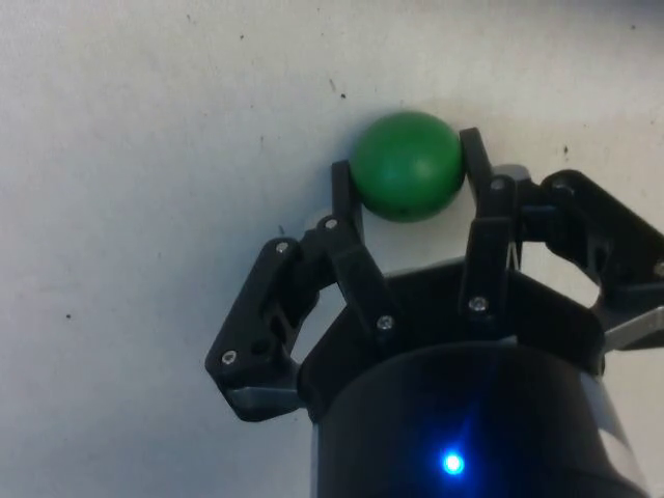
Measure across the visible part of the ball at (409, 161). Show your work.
Real size: about 4.1 cm
Opposite edges: (409, 111), (409, 221)
Size in the image = 221 - 111 = 110 px
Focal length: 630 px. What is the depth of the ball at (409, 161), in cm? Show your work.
Distance from the camera = focal length * real size / size in the image = 630 * 4.1 / 110 = 23.5 cm
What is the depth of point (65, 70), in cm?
23.7
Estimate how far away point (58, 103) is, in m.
0.244
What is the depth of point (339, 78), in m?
0.243
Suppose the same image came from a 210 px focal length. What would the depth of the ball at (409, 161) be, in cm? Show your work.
Distance from the camera = focal length * real size / size in the image = 210 * 4.1 / 110 = 7.8 cm
